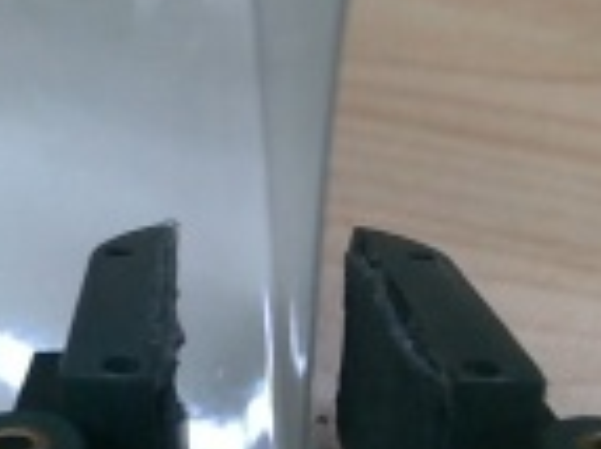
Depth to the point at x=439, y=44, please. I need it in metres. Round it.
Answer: 0.16
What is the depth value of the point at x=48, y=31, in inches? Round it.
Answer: 6
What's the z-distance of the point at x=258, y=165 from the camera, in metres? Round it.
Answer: 0.14
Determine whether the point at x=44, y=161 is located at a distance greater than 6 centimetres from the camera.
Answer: Yes.
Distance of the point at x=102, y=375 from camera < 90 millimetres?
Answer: Yes.
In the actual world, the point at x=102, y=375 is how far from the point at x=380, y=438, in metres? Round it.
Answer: 0.03
